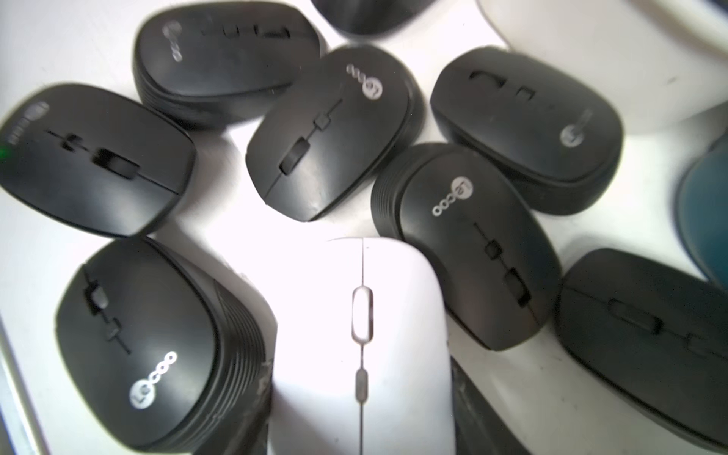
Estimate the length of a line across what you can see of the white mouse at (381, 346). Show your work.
Real span ≈ 5.4 cm
Endpoints: (275, 346), (447, 346)
Span in the image = 447 − 275 = 172 px
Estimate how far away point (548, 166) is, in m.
0.113
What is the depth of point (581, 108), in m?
0.115
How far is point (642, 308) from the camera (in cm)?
10.6
